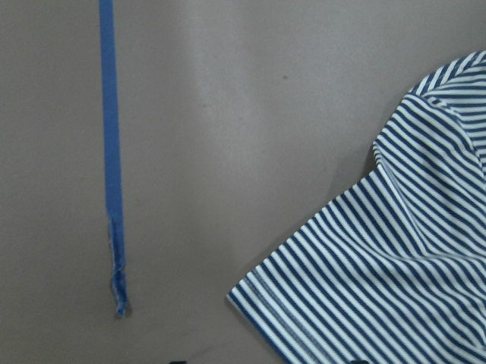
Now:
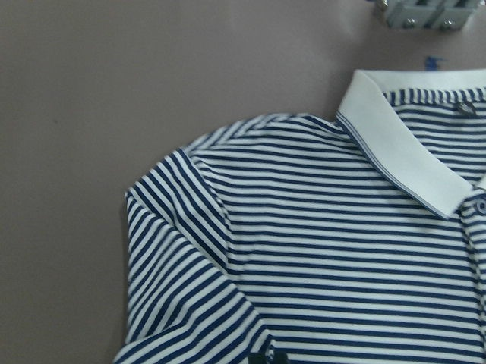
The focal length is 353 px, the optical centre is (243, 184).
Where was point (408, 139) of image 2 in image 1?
out of view
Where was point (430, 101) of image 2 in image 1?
out of view
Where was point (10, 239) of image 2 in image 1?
[279, 188]
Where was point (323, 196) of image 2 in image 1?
out of view
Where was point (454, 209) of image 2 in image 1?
out of view
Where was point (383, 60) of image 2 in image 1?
out of view
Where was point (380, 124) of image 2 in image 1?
out of view
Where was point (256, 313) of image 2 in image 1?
out of view
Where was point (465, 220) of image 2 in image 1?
out of view
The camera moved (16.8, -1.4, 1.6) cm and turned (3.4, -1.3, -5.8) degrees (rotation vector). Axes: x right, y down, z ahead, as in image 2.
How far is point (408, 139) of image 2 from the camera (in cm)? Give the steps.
Same point in image 1: out of view, so can't triangulate
Depth ≈ 25.0 cm
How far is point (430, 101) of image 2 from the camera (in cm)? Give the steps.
Same point in image 1: out of view, so can't triangulate
Depth ≈ 26.5 cm
